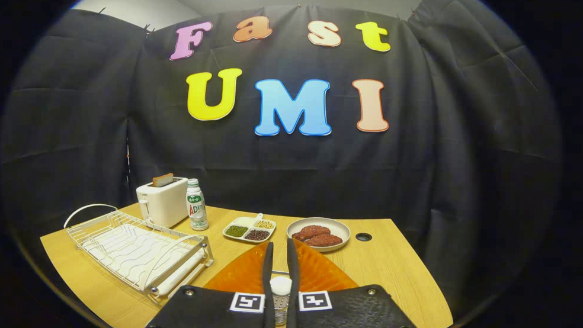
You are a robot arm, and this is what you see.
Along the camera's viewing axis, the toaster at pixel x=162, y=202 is 0.505 m out.
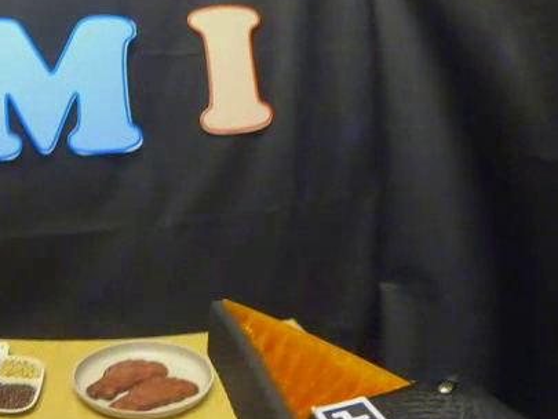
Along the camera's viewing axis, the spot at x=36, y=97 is 0.705 m out.
